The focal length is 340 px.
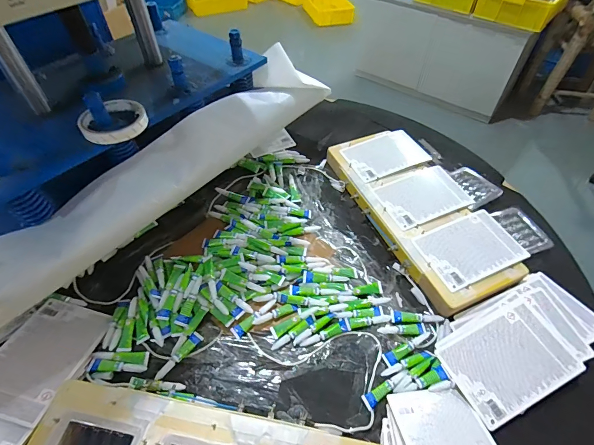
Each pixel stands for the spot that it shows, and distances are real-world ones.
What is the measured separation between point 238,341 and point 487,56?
2.220m

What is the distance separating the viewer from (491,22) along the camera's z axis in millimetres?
1877

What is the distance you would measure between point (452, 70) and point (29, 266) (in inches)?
94.20

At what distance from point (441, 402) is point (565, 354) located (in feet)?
0.646

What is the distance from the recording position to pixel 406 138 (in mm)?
777

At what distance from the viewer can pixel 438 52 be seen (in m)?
2.145

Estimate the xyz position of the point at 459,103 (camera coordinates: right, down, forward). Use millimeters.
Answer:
(1067, -785, 2250)

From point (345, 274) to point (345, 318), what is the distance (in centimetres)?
8.1

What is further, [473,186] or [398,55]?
[398,55]

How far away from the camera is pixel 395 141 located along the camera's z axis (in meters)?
0.771

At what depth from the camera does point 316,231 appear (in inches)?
25.90

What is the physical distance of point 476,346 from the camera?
50.9 centimetres

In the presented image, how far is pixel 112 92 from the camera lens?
1.872 feet

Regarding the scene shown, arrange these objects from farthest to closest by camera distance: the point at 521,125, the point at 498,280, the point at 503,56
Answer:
the point at 521,125 > the point at 503,56 > the point at 498,280

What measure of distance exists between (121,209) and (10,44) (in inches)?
9.81

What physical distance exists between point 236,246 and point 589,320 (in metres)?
0.580

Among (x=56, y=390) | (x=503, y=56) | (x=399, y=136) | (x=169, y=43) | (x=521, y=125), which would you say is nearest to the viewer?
(x=56, y=390)

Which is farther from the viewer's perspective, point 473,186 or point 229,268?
point 473,186

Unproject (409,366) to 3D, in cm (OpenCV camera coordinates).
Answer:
(16.5, 21.2, 50.2)

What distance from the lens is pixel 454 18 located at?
197.4 cm

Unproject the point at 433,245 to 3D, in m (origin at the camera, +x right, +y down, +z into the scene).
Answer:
(0.241, 0.041, 0.602)

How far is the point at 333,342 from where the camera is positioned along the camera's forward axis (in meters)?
0.533

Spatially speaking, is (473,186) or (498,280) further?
(473,186)
